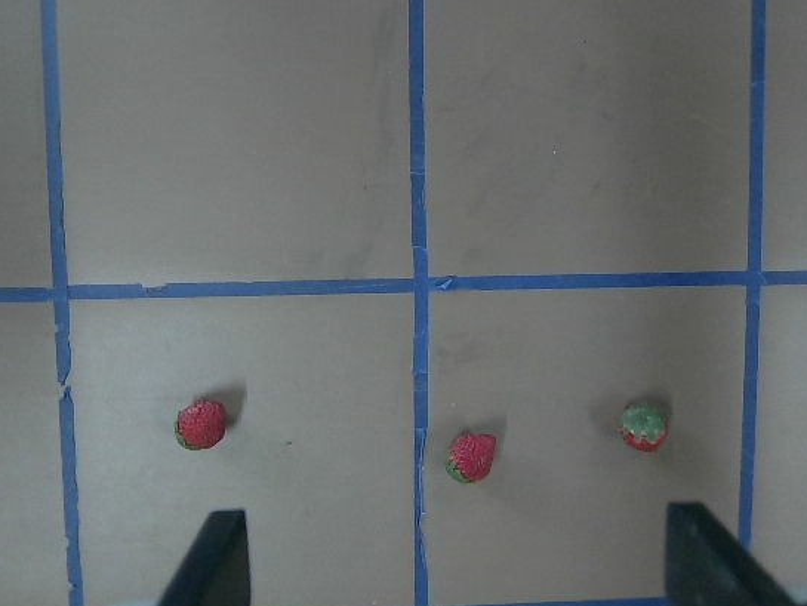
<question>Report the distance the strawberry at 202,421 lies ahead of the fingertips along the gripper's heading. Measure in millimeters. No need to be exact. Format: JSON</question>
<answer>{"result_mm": 280}</answer>
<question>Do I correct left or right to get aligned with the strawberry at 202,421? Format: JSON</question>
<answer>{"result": "left"}</answer>
